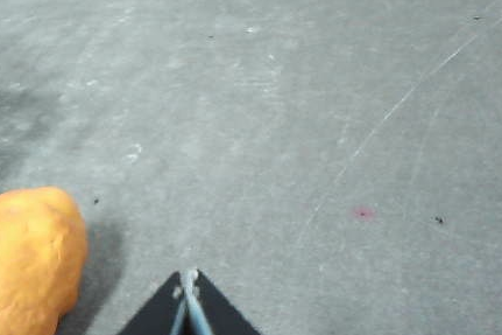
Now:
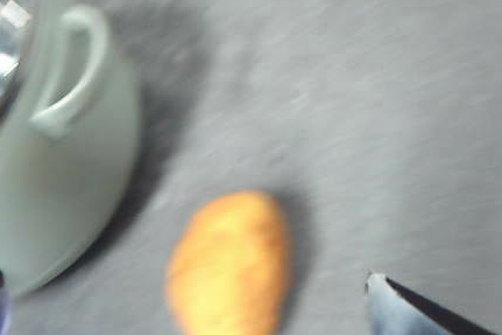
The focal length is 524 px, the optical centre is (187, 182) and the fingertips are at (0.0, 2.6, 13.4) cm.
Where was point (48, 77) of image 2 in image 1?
out of view
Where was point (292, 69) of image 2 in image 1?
[126, 137]
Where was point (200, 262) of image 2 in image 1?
out of view
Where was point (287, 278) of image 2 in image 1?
[78, 278]
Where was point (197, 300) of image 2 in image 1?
out of view
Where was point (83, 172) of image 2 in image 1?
out of view
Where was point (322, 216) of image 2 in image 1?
[130, 244]
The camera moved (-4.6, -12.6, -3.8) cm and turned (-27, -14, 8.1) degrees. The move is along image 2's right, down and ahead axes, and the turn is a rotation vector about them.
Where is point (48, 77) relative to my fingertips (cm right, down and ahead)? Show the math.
Same point in image 1: out of view, so can't triangulate
Depth ≈ 28.8 cm
Right of the camera = (x - centre x) * depth / focal length = (48 - 187) * 28.8 / 524 = -7.6 cm
Down from the camera = (y - centre y) * depth / focal length = (77 - 182) * 28.8 / 524 = -5.8 cm
Offset = (right, down, depth) - fingertips = (-7.6, -5.8, 28.8) - (0.0, 2.6, 13.4) = (-7.6, -8.4, 15.4) cm
Between the fingers? no
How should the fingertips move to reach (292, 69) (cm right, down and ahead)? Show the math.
Same point in image 1: (126, 137)
Lens distortion: small
Without the rotation = (126, 137) rotated by (27, 14, -8.1) degrees = (231, -143)
Shift in y = -143 - 69 = -212 px
Pixels from centre = -143 - 182 = -325 px
Depth = (focal length * move down - pixels from centre * move ahead) / shift = (524 * (-12.6) - (-325) * (-3.8)) / (-212) = (-6602.4 - 1235) / (-212) = -7837.4 / (-212) = 37.0 cm
Right of the camera = (x - centre x) * depth / focal length = (292 - 187) * 37.0 / 524 = 7.4 cm
Down from the camera = (y - centre y) * depth / focal length = (69 - 182) * 37.0 / 524 = -8.0 cm
Offset = (right, down, depth) - fingertips = (7.4, -8.0, 37.0) - (0.0, 2.6, 13.4) = (7.4, -10.6, 23.6) cm
Between the fingers? no
